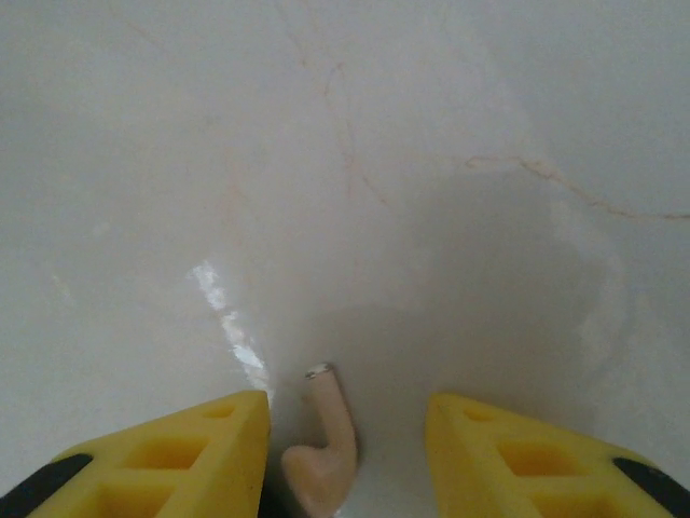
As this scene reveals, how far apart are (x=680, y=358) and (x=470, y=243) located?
0.144 feet

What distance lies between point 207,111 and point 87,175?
40 millimetres

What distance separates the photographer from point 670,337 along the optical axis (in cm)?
7.9

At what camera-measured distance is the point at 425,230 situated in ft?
0.294

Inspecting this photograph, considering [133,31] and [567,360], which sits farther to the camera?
[133,31]

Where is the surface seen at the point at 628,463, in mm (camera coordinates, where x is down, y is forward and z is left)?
(30, 61, -42)

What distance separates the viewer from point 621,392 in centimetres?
8.2

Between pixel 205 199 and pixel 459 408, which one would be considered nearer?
pixel 459 408

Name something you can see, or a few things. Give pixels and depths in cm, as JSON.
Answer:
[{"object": "pale pink earbud", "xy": [323, 453], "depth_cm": 9.6}]

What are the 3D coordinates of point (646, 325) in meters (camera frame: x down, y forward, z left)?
(0.013, 0.080, -0.058)

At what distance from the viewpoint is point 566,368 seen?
8.4cm

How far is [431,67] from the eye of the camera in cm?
8.7

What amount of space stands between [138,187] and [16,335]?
0.063 meters

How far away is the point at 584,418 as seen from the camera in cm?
8.4

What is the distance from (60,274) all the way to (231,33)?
8.1cm

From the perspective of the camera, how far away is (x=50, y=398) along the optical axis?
0.123 metres

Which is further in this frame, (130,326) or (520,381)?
(130,326)

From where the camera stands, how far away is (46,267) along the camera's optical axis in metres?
0.120
